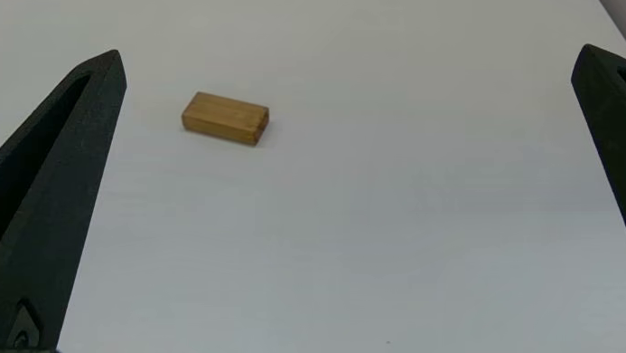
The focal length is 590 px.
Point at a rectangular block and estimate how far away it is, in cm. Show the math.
Position in the image: (225, 118)
Edge pixels: (185, 108), (264, 127)
Size in pixels = √((264 − 185)² + (127 − 108)²) = 81 px
Physical size ≈ 5.8 cm
Distance = focal length × physical size / size in pixels = 590 × 5.8 / 81 = 42.2 cm
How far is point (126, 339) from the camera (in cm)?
29.3
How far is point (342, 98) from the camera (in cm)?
44.0
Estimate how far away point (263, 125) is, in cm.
40.8
